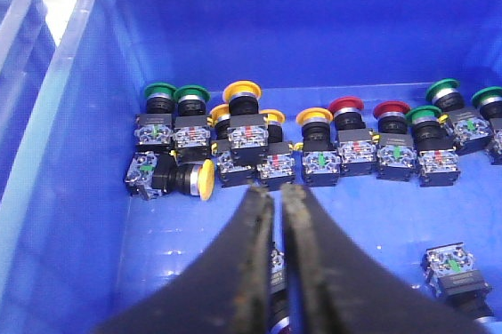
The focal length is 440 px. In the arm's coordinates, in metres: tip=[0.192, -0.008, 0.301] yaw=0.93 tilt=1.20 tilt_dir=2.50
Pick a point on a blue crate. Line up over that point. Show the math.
Blue crate: pixel (70, 99)
Where the gripper would land: (274, 241)
Offset right in the picture ~ -0.134 m
Offset up in the picture ~ 0.166 m
Picture right, in the arm's axes = (cos(yaw), sin(yaw)) = (cos(0.93), sin(0.93)) = (0.598, 0.802)
Picture up, in the arm's axes = (-sin(yaw), cos(yaw)) = (-0.802, 0.598)
Move = offset right * picture right + offset up * picture up = -0.134 * (0.598, 0.802) + 0.166 * (-0.802, 0.598) = (-0.213, -0.008) m
Goal = tip + move = (0.192, -0.008) + (-0.213, -0.008) = (-0.021, -0.016) m
Distance to move = sqrt((-0.213)**2 + (-0.008)**2) = 0.213 m
Lined up before the move (within 0.02 m)? 0.213 >= 0.02, so no
